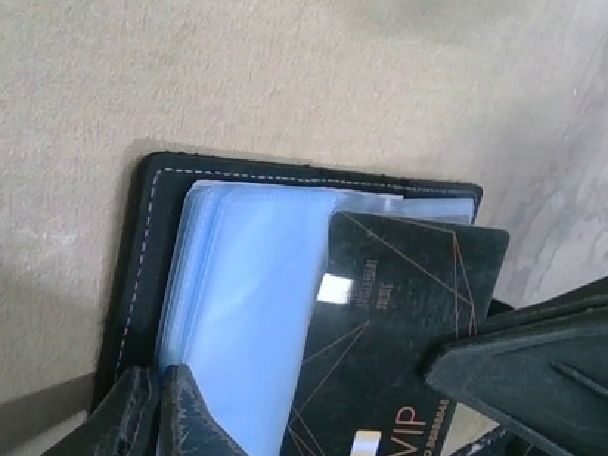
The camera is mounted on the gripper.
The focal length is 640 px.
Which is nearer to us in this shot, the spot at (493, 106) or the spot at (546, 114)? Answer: the spot at (493, 106)
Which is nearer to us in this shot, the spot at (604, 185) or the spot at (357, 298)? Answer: the spot at (357, 298)
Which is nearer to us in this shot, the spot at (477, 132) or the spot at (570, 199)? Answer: the spot at (477, 132)
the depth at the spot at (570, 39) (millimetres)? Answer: ~275 millimeters
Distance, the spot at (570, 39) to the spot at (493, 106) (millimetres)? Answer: ~57 millimeters
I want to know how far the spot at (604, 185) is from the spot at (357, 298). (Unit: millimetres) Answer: ~227 millimeters
